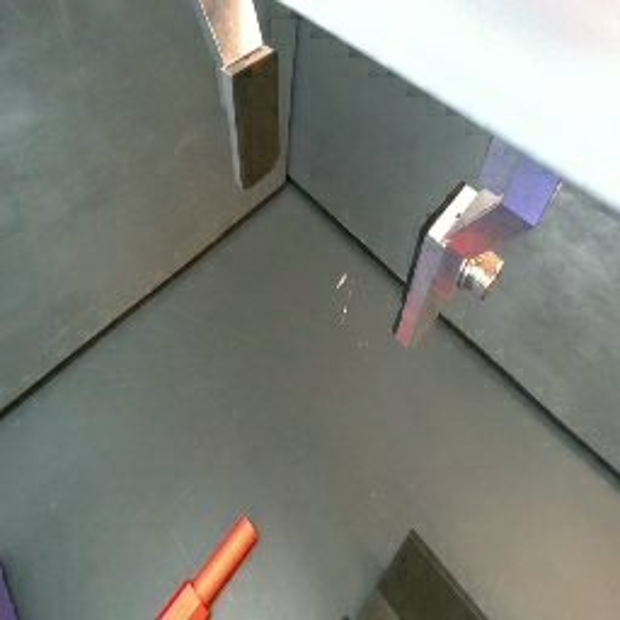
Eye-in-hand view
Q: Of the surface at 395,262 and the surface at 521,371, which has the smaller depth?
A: The surface at 521,371.
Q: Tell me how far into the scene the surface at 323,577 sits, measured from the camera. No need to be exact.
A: 26 centimetres.
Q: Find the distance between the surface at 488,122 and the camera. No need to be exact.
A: 7 centimetres.
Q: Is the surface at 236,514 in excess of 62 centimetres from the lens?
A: No.
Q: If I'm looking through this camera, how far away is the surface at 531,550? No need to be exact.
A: 27 centimetres.
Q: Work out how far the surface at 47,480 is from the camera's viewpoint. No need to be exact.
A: 29 centimetres.
